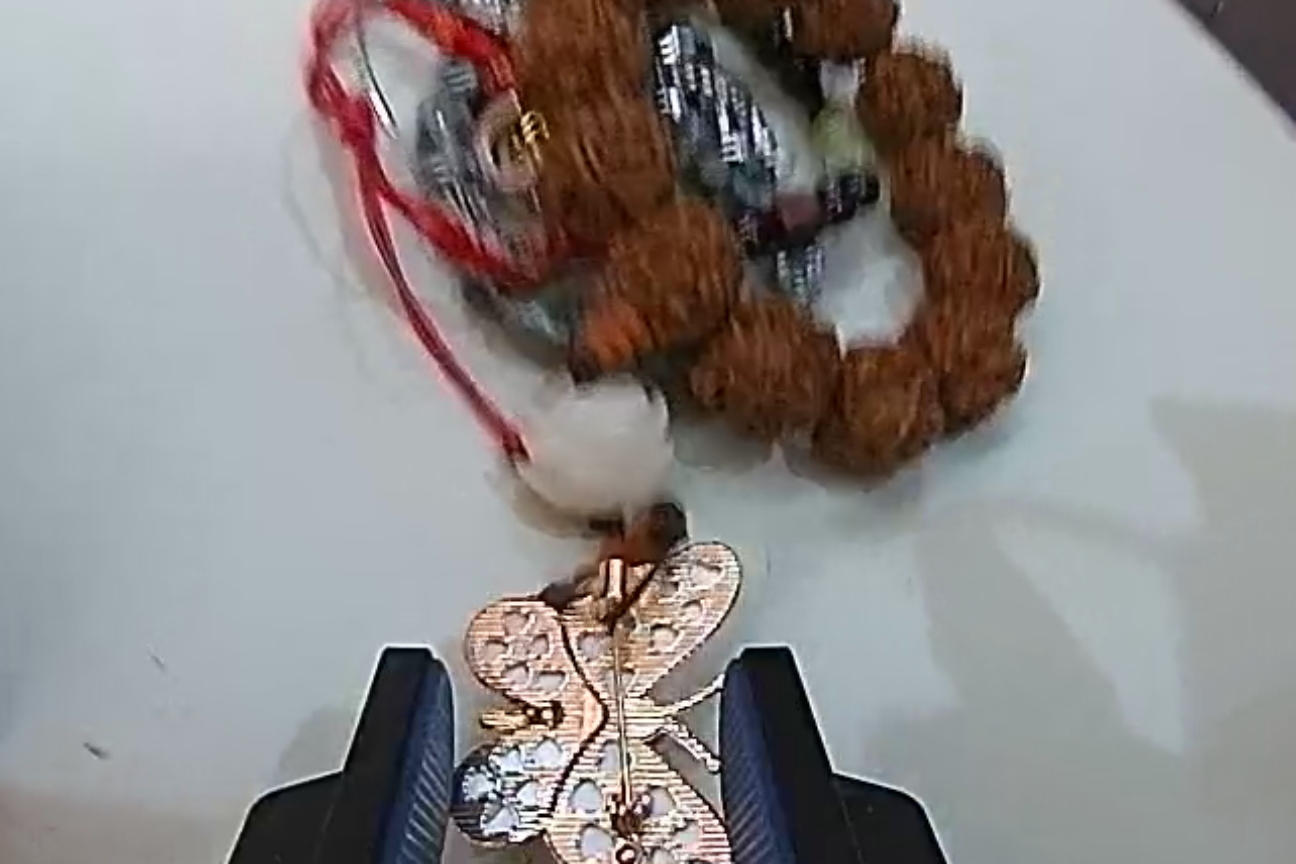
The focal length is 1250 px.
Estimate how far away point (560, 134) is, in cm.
16.2
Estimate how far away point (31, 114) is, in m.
0.178
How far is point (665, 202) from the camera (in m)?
0.161
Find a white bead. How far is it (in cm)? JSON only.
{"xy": [594, 451], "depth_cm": 15.3}
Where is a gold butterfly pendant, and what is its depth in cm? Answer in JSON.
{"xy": [594, 770], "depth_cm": 13.0}
